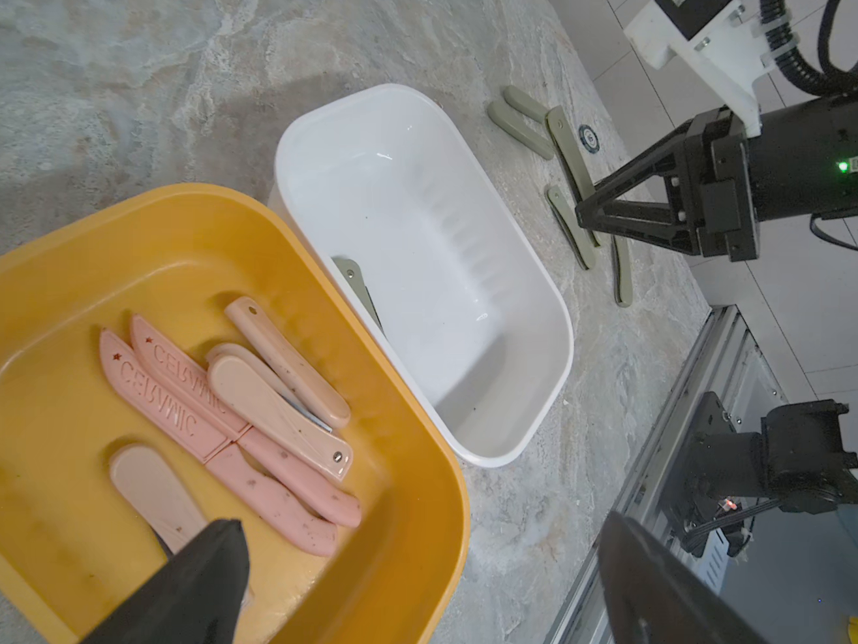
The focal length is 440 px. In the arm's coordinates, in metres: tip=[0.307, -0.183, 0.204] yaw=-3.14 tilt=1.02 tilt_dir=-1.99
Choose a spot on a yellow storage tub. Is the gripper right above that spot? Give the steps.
Yellow storage tub: at (2, 418)
Spot straight below the gripper: (241, 504)
Offset right in the picture ≈ -0.107 m
Offset up in the picture ≈ 0.033 m
Picture right, in the arm's axes = (cos(yaw), sin(yaw)) = (cos(-3.14), sin(-3.14)) = (-1.000, -0.002)
Picture up, in the arm's axes = (-sin(yaw), cos(yaw)) = (0.002, -1.000)
Move = offset right · picture right + offset up · picture up = -0.107 · (-1.000, -0.002) + 0.033 · (0.002, -1.000) = (0.107, -0.033) m
New position = tip + move = (0.307, -0.183) + (0.107, -0.033) = (0.414, -0.216) m
Distance to move = √(0.107² + (-0.033)²) = 0.112 m
Lined up (within 0.02 m)? 0.112 ≥ 0.02, so no
